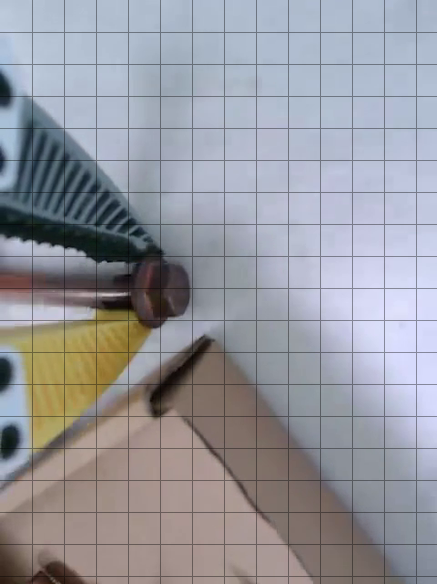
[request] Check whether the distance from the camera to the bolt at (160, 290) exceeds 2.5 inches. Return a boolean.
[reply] true
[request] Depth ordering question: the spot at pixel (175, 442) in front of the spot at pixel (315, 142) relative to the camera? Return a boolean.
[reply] false
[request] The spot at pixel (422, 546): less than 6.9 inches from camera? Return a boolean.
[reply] true
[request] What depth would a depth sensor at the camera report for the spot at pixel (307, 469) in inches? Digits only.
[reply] 5.1
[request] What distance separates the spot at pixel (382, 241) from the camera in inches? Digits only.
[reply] 4.5
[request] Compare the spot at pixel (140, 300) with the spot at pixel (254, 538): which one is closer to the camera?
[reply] spot at pixel (140, 300)
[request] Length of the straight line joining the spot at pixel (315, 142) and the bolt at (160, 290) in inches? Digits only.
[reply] 2.3
